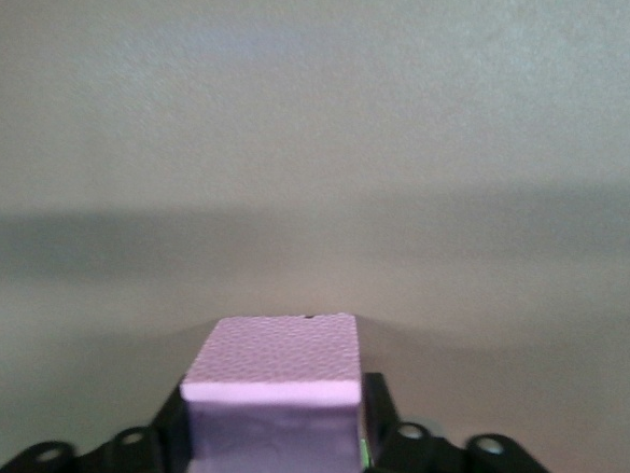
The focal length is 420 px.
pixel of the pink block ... <270, 391>
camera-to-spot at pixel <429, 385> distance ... 190mm
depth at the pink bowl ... not in the image
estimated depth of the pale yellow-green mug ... not in this picture
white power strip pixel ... not in view
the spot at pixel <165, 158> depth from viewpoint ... 173mm
